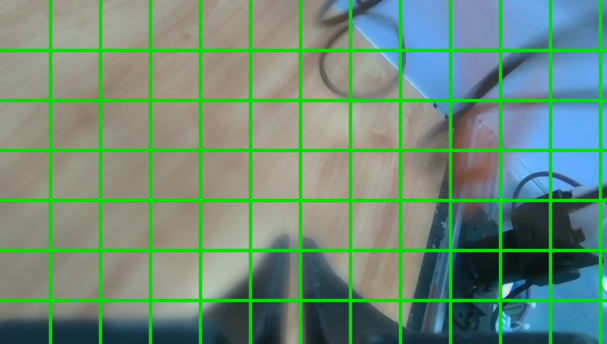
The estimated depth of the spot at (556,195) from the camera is 17.9 in.
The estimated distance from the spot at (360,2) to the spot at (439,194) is 12.7 in.
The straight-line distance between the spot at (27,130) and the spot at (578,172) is 32.8 in.
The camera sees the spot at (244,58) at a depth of 18.5 in.
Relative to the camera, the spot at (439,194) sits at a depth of 22.8 in.
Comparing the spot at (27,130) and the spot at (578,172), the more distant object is the spot at (578,172).
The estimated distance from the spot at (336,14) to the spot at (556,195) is 15.3 in.
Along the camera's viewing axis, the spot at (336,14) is 24.7 in out.
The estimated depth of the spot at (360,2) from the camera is 25.9 in.
